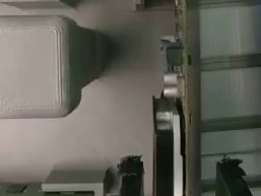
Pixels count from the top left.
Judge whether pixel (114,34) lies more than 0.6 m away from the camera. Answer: no
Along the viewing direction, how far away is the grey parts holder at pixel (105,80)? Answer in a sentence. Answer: Looking through the camera, the grey parts holder at pixel (105,80) is about 0.253 m away.
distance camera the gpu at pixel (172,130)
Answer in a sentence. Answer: The gpu at pixel (172,130) appears at a camera distance of 0.179 m.
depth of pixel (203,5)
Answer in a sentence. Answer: From the look of it, pixel (203,5) is 0.248 m from the camera.
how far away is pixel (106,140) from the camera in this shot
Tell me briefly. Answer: Pixel (106,140) appears at a camera distance of 0.259 m.
